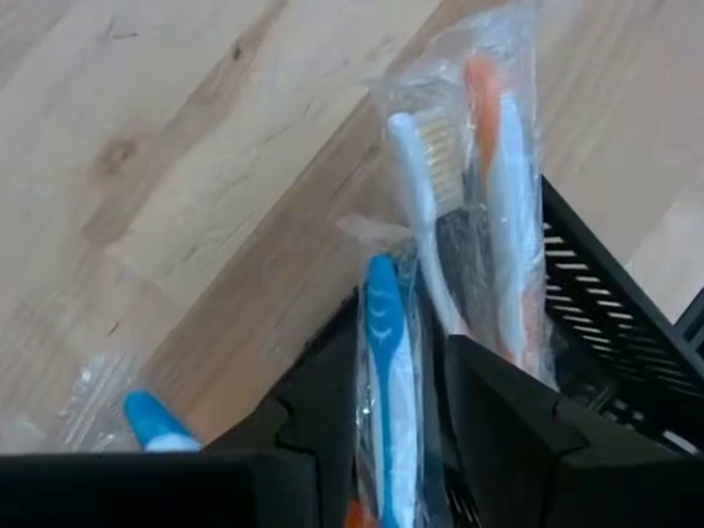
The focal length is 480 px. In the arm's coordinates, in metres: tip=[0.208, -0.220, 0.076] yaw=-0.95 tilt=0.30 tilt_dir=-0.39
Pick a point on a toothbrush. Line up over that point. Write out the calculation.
Toothbrush: pixel (395, 430)
Going straight down, the gripper lands at: (386, 339)
Gap right in the picture ≈ 0.001 m
Gap up in the picture ≈ -0.021 m
Picture right, in the arm's axes = (cos(yaw), sin(yaw)) = (cos(-0.95), sin(-0.95)) = (0.582, -0.813)
Picture up, in the arm's axes = (-sin(yaw), cos(yaw)) = (0.813, 0.582)
Move = gap right * picture right + gap up * picture up = 0.001 * (0.582, -0.813) + (-0.021) * (0.813, 0.582) = (-0.016, -0.013) m
Target = tip + move = (0.208, -0.220) + (-0.016, -0.013) = (0.192, -0.233) m
Distance to move = sqrt((-0.016)^2 + (-0.013)^2) = 0.021 m
Lined up before moving (within 0.02 m)? 0.021 >= 0.02, so no
